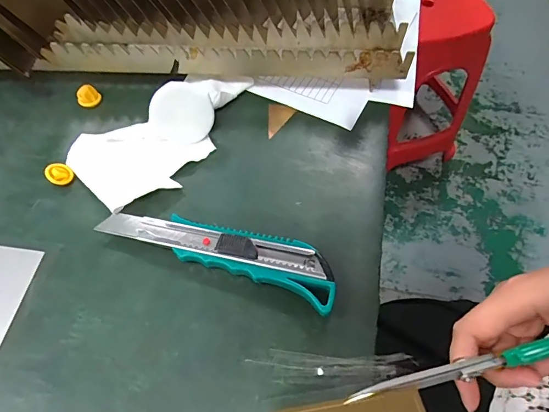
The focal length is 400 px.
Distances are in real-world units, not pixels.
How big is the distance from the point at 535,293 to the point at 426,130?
1.163 metres

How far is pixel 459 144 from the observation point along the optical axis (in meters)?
1.294

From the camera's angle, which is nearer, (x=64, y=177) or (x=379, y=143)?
(x=64, y=177)

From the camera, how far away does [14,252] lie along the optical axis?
301 millimetres

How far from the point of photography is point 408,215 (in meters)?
1.175

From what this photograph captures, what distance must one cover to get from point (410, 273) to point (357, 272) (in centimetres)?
85.5

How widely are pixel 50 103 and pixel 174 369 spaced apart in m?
0.282

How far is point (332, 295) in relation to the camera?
26.8cm

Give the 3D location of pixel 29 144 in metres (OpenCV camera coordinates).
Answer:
(-0.216, -0.054, 0.351)

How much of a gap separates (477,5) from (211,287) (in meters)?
0.944

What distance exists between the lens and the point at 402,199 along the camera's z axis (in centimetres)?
119.9

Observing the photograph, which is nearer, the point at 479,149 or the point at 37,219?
the point at 37,219

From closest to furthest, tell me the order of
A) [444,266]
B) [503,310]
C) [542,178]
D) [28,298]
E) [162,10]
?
[503,310] → [28,298] → [162,10] → [444,266] → [542,178]

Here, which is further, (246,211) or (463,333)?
(246,211)

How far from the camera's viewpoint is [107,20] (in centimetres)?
36.8

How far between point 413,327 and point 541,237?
0.906 m

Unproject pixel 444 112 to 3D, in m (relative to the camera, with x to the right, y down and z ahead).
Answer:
(0.565, -0.310, 1.321)

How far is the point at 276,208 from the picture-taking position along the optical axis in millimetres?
328

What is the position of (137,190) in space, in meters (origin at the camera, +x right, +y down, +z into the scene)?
(-0.110, -0.013, 0.321)

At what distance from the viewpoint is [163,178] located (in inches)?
13.09

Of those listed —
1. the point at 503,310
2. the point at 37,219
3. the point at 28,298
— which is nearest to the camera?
the point at 503,310

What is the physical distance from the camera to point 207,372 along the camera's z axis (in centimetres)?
26.0

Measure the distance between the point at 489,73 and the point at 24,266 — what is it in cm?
154.2
